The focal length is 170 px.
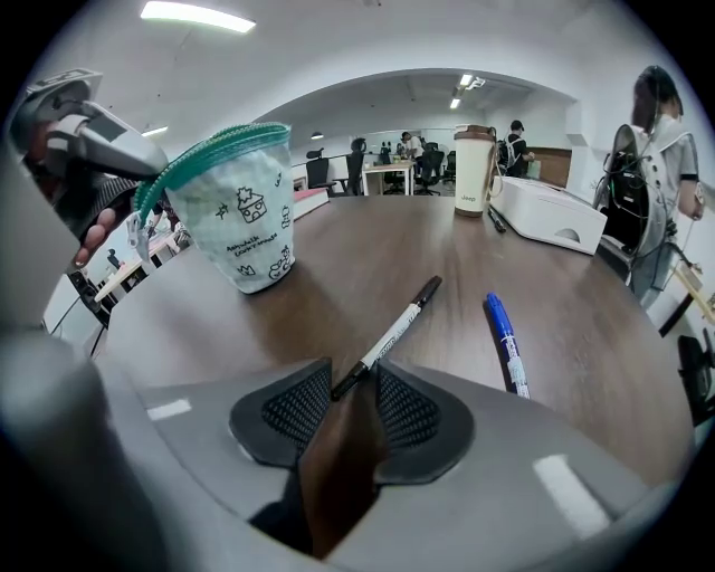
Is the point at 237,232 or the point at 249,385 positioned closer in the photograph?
the point at 249,385

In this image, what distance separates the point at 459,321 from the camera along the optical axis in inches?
5.13

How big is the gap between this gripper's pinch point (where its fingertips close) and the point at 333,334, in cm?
3.6

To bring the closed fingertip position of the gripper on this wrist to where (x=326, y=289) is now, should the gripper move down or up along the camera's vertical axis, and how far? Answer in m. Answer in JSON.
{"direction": "up", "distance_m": 0.042}

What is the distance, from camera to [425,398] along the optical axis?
62 mm

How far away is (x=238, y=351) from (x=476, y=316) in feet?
0.72

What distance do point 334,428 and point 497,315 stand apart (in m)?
0.15

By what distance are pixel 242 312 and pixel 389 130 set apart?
245.34 inches

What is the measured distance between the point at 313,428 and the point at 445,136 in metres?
6.22

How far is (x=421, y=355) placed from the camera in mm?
113

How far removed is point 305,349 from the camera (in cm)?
13.0

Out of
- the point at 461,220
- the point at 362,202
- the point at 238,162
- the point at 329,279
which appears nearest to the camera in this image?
the point at 238,162

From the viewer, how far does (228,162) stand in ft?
0.29

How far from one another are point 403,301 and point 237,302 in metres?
0.20

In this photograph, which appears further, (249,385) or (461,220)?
(461,220)

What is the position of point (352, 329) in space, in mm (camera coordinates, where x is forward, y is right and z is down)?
(142, -4, 42)

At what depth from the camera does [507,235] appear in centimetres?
24.6

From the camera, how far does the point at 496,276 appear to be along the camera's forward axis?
16.7cm

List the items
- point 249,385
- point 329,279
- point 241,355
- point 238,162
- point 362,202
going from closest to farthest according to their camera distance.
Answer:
point 249,385
point 238,162
point 241,355
point 329,279
point 362,202

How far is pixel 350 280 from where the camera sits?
0.20m

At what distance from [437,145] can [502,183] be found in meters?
3.70

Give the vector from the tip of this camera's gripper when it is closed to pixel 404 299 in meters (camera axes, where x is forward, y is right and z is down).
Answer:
(0.054, 0.053, -0.034)

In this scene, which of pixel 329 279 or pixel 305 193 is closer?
pixel 329 279

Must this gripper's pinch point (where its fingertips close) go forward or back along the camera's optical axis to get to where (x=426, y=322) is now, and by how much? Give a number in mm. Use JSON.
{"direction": "forward", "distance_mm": 30}

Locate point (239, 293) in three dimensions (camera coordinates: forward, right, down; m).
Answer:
(0.205, -0.164, 0.018)

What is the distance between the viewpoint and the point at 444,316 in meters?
0.14

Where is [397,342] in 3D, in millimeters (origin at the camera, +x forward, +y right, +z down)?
(126, 31, 49)
